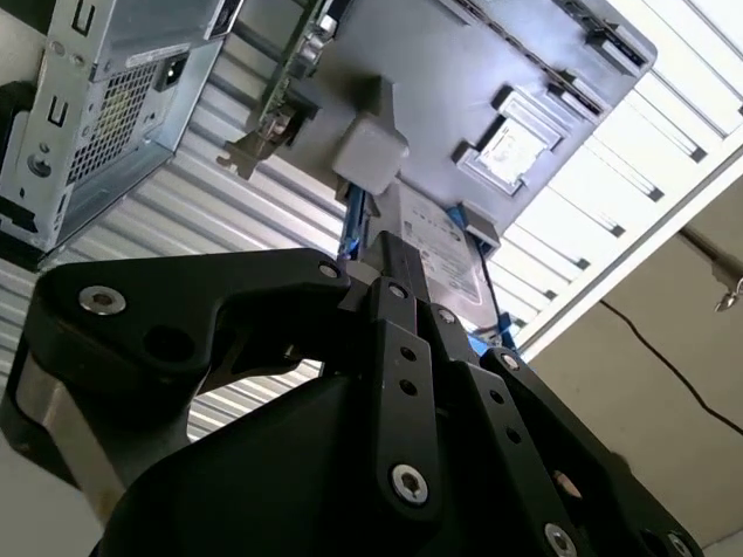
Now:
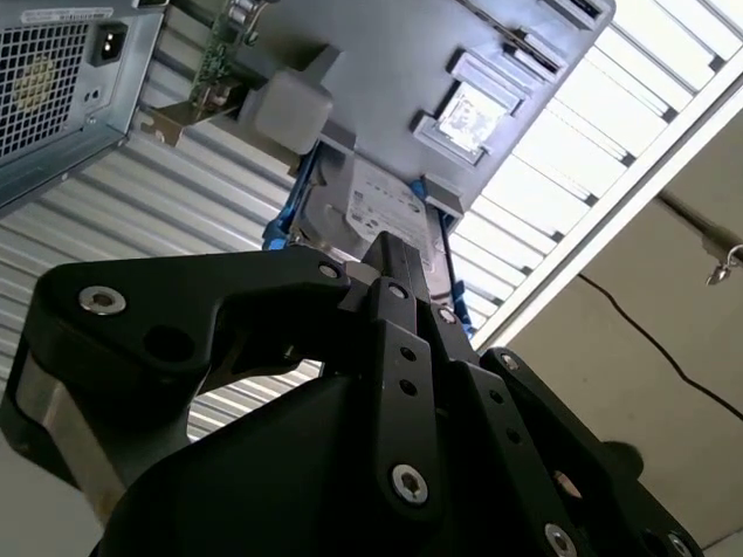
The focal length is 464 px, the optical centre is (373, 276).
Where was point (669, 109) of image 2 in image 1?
[698, 149]
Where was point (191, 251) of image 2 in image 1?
hidden
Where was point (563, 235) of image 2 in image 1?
[588, 263]
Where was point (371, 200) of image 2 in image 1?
[419, 230]
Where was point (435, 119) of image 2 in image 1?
[478, 152]
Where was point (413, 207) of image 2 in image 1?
[454, 236]
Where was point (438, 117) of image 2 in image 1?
[481, 150]
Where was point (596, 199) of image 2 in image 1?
[622, 230]
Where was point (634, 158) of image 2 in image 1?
[662, 194]
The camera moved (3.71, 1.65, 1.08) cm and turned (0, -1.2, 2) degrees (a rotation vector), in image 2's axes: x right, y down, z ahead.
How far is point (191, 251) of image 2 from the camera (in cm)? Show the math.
Same point in image 1: hidden, so can't triangulate
Estimated depth: about 40.3 cm
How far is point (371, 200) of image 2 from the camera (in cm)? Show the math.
Same point in image 1: (419, 230)
Lens distortion: small
With the camera's turn undone = (419, 230) rotated by (0, 1.2, -2) degrees = (427, 228)
Parallax in x = 427 - 371 = 56 px
Pixels from centre = 427 - 373 = 54 px
Depth = (focal length * move right - pixels from centre * move ahead) / parallax = (464 * 3.71 - 54 * 1.08) / 56 = (1721.44 - 58.32) / 56 = 1663.12 / 56 = 29.7 cm
